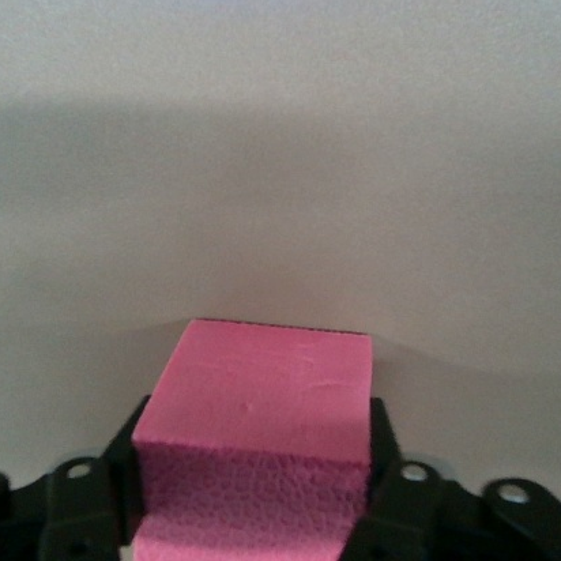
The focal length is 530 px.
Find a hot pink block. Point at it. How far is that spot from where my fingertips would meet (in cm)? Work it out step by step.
Where the fingertips would meet: at (262, 439), depth ≈ 16.4 cm
Hot pink block: at (253, 430), depth ≈ 12.7 cm
Forward = object depth - fingertip depth = 12.7 - 16.4 = -3.7 cm
Right of the fingertips ≈ 0.0 cm
Down from the fingertips ≈ -1.6 cm
Total distance = √(forward² + right² + down²) = √((-3.7)² + 0.0² + (-1.6)²) = 4.0 cm
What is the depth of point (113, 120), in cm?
15.3
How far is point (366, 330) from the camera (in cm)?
17.2
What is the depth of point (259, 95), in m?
0.148
